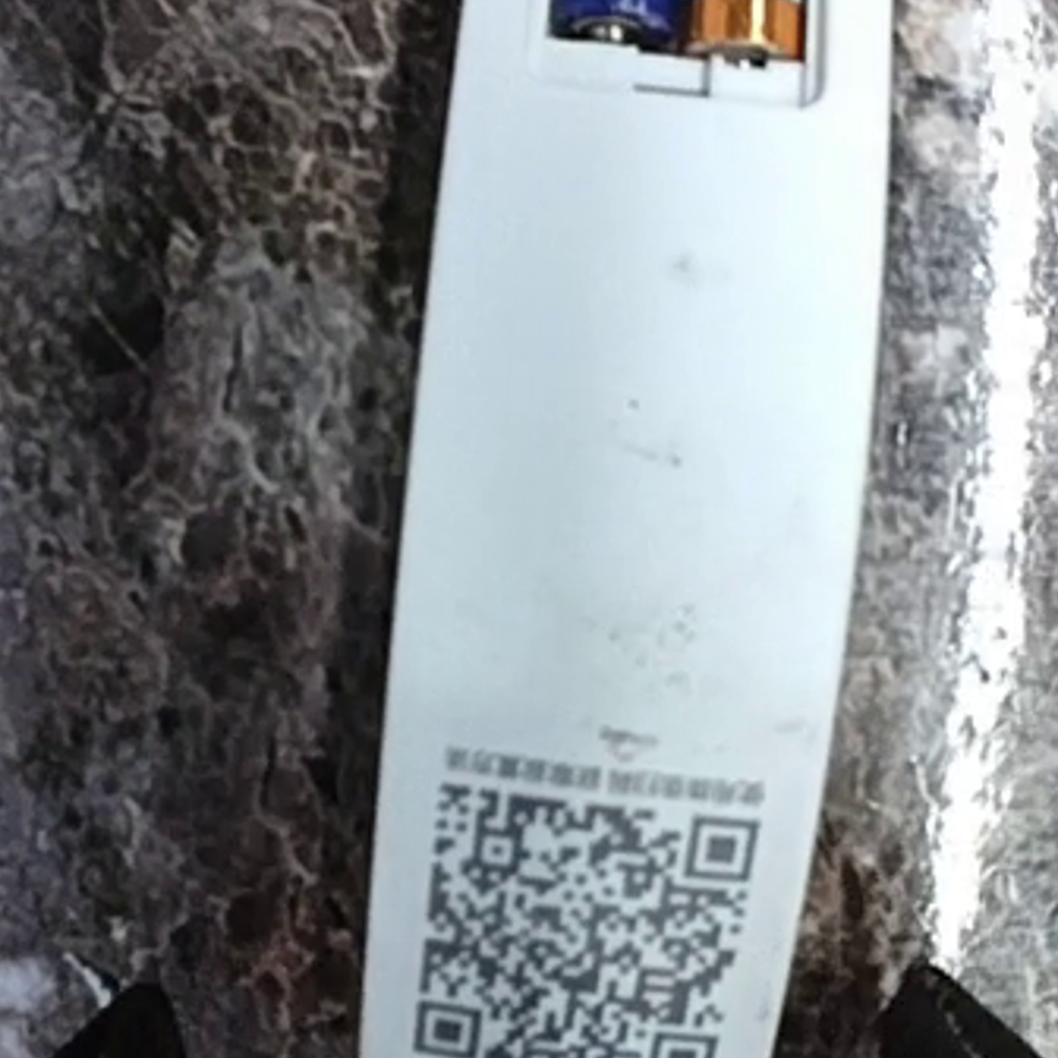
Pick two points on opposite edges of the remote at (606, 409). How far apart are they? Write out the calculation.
Real size ≈ 3.5 cm
Edges: (415, 389), (869, 438)
Apparent size = sqrt((869 - 415)^2 + (438 - 389)^2) = 457 px
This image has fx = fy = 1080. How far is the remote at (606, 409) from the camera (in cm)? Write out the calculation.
Depth = focal length * real size / apparent size = 1080 * 3.5 / 457 = 8.3 cm
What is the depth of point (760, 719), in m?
0.079
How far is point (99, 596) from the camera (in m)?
0.107
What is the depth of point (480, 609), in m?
0.081
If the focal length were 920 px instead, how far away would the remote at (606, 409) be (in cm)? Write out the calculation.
Depth = focal length * real size / apparent size = 920 * 3.5 / 457 = 7.0 cm
